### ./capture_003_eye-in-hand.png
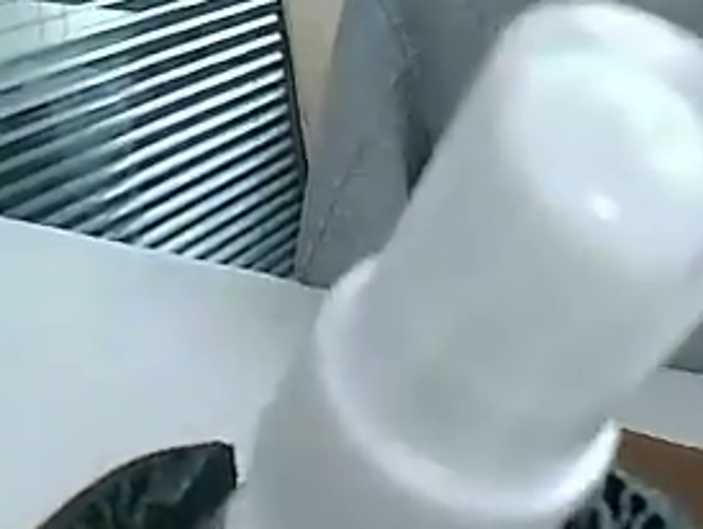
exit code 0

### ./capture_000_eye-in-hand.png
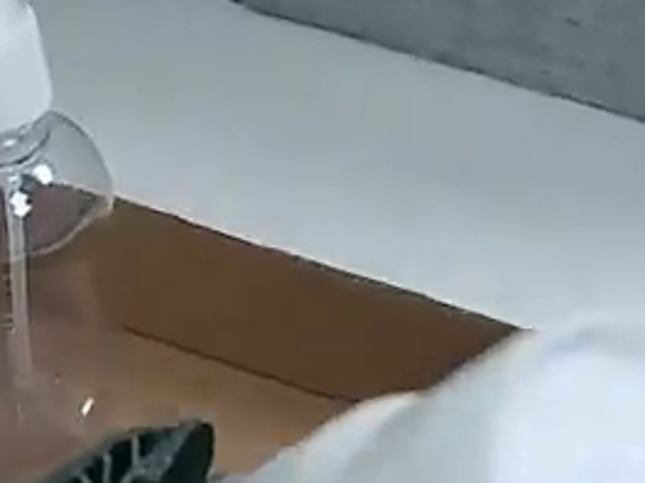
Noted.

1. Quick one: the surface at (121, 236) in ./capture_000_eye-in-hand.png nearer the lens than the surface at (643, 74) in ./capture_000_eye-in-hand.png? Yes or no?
Yes.
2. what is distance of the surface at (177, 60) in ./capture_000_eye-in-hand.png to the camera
39.0 cm.
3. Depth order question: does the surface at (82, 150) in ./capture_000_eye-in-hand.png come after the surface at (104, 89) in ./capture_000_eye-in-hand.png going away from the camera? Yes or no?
No.
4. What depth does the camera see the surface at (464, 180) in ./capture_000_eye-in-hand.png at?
36.5 cm.
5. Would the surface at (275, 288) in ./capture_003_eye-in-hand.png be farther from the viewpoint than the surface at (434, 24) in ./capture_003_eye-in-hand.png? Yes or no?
Yes.
